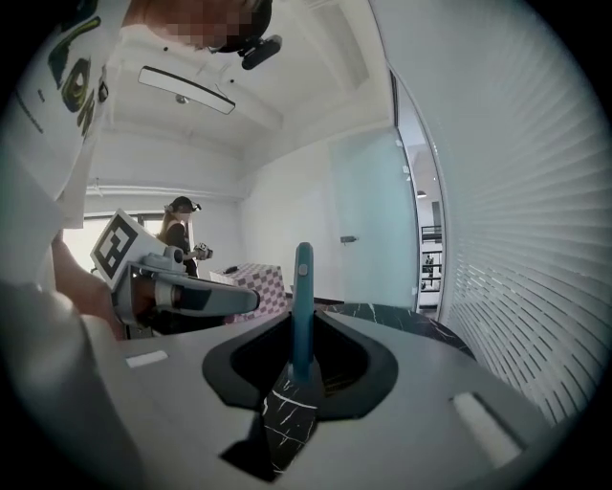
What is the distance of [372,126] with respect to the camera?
5.035 feet

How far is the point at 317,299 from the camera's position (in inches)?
84.73

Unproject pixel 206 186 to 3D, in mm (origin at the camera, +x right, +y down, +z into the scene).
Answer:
(-1879, -1059, 2270)

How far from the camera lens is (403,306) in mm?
1561

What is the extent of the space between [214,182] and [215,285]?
3.106 meters

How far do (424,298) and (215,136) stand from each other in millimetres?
4622

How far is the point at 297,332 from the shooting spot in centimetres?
9.5

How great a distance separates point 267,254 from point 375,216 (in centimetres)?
191.8

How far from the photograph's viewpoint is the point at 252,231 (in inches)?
109.81

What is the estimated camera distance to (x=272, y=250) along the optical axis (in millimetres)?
2545

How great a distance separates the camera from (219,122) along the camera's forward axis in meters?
1.896

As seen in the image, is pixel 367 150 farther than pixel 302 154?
No

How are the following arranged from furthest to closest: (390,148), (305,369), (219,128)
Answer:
(219,128) → (390,148) → (305,369)

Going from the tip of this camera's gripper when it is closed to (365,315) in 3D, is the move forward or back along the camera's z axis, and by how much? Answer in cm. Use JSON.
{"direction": "forward", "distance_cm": 53.4}

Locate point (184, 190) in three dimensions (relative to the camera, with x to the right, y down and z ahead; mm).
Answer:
(-2009, -850, 1864)

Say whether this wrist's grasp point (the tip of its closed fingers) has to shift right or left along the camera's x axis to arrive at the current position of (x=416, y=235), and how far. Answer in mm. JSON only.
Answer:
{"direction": "right", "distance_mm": 1288}

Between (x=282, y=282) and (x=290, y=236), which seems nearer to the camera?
(x=282, y=282)

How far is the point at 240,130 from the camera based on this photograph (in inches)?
89.07

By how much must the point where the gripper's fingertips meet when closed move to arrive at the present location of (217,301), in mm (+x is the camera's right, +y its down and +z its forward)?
(-76, 2, 9)

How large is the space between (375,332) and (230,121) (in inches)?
128.89

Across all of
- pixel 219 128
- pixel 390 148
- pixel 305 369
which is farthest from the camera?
pixel 219 128

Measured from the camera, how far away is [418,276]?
1.460 metres

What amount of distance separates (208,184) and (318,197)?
2106mm

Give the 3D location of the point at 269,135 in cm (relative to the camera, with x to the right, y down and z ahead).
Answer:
(-74.8, -214.4, 243.8)

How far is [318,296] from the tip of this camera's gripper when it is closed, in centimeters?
217.6

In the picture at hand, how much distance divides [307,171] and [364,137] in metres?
0.955

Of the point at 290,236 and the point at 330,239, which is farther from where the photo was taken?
the point at 290,236
